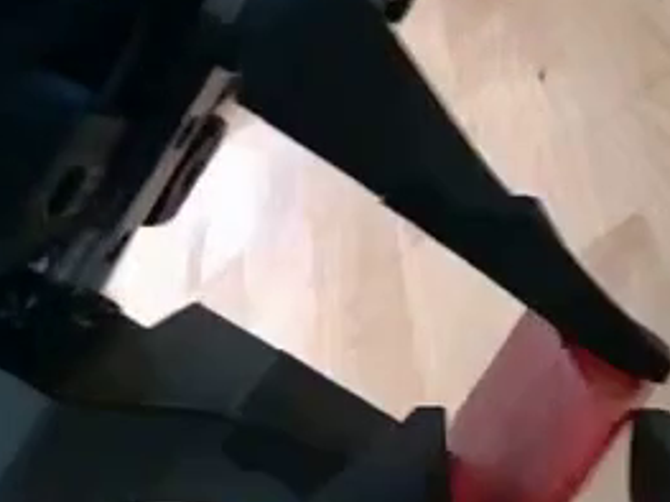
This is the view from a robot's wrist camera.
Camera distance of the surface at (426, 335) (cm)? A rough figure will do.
30
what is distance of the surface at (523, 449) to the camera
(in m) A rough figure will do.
0.12
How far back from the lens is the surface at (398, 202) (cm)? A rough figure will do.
11
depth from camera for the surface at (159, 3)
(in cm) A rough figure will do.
11
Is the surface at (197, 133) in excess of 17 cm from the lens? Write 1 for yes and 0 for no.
0
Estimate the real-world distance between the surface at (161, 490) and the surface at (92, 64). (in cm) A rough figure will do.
6
